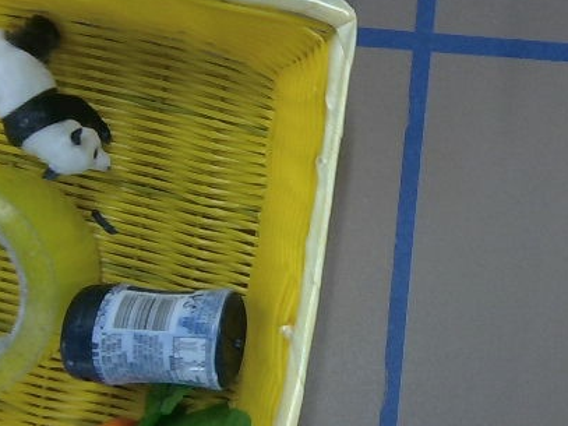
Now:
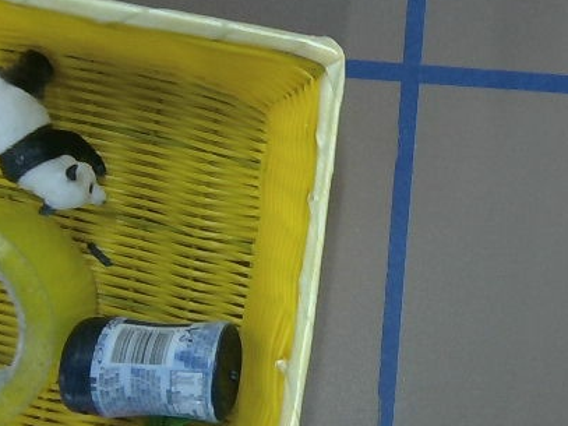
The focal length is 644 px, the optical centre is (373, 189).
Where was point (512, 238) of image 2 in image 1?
[523, 211]
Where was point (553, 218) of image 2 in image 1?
[564, 191]
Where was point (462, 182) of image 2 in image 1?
[472, 153]
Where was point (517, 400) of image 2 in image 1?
[525, 376]
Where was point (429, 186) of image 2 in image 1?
[438, 157]
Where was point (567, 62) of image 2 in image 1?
out of view
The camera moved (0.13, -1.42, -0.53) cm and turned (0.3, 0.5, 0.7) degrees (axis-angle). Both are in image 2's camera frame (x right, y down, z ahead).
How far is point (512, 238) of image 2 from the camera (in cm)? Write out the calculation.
Same point in image 1: (523, 211)
Lens distortion: small
Corrected for the turn = (523, 211) rotated by (-0.3, -0.5, -0.7) degrees = (517, 213)
Disparity in y = 213 − 238 = -25 px
Pixels from centre = 213 − 189 = 24 px
Depth = (focal length × move down − pixels from centre × move ahead) / disparity = (644 × (-1.42) − 24 × (-0.53)) / (-25) = (-914.48 − (-12.72)) / (-25) = -901.76 / (-25) = 36.1 cm
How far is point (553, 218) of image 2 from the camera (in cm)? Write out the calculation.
Same point in image 1: (564, 191)
Lens distortion: small
Corrected for the turn = (564, 191) rotated by (-0.3, -0.5, -0.7) degrees = (558, 192)
Disparity in y = 192 − 218 = -26 px
Pixels from centre = 192 − 189 = 3 px
Depth = (focal length × move down − pixels from centre × move ahead) / disparity = (644 × (-1.42) − 3 × (-0.53)) / (-26) = (-914.48 − (-1.59)) / (-26) = -912.89 / (-26) = 35.1 cm
